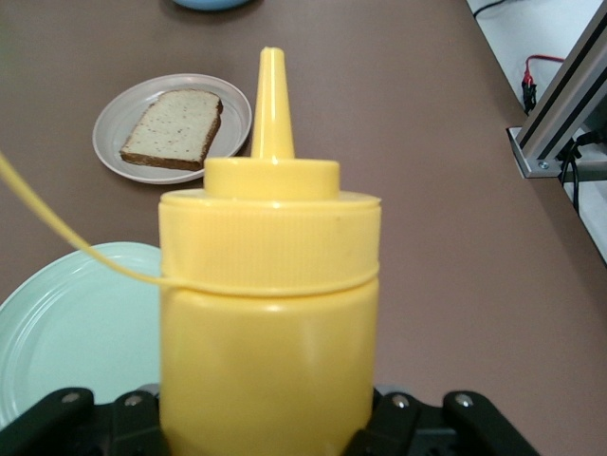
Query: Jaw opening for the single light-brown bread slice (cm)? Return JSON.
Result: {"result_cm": 10.9}
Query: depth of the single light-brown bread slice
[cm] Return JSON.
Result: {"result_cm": 47.2}
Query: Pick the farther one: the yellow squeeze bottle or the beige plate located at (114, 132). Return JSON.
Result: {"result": "beige plate"}
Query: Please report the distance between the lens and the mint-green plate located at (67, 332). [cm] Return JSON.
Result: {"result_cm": 33.5}
